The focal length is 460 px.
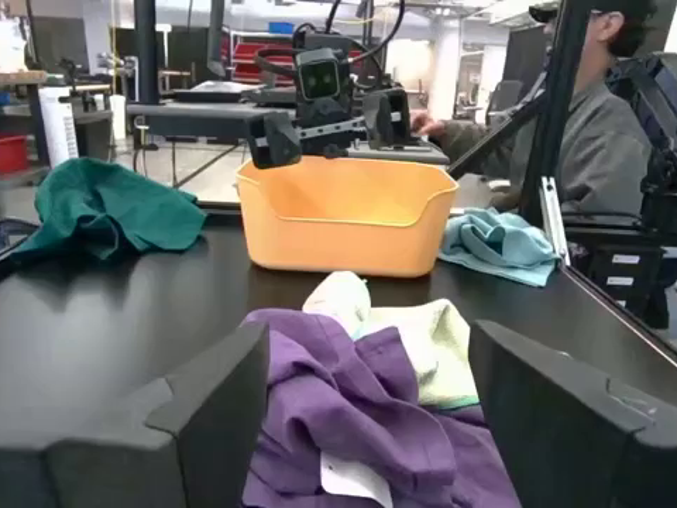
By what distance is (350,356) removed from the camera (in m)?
0.30

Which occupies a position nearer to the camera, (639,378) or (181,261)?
(639,378)

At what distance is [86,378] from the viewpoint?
1.194 feet

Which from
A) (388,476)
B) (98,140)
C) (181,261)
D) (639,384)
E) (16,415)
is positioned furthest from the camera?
(98,140)

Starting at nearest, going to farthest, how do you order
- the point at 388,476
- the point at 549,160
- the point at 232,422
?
the point at 232,422
the point at 388,476
the point at 549,160

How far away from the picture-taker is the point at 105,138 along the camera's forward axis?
3.84m

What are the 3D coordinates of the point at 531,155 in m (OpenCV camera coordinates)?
(0.322, -0.164, 0.770)

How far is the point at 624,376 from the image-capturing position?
1.371 ft

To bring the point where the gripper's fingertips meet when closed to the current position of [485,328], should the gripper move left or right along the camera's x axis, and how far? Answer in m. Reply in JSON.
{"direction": "right", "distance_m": 0.024}

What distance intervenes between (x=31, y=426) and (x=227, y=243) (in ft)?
1.26

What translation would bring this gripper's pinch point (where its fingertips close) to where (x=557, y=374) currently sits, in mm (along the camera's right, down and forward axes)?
(28, 0, -34)

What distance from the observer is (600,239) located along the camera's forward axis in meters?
0.81

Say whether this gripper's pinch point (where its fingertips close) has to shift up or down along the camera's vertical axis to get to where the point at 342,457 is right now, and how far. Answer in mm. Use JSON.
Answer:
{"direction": "down", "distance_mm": 98}

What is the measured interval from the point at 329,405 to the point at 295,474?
5.0cm

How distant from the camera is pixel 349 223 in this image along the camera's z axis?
53.9cm

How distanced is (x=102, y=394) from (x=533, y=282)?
1.680ft

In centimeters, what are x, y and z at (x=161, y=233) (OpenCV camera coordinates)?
(-25.1, -2.9, 64.1)

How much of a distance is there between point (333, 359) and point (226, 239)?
41.6 cm

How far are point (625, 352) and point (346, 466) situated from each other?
1.133 feet

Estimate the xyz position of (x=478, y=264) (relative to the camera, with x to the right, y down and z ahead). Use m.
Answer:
(0.195, 0.015, 0.639)

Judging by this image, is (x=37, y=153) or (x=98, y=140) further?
(x=98, y=140)

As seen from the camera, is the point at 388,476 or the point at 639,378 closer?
the point at 388,476

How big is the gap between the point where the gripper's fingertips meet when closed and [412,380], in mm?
201

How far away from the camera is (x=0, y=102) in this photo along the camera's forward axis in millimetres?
2803

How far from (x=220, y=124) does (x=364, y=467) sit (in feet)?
3.28

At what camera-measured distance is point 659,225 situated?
0.81 metres

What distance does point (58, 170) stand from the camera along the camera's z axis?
0.62 m
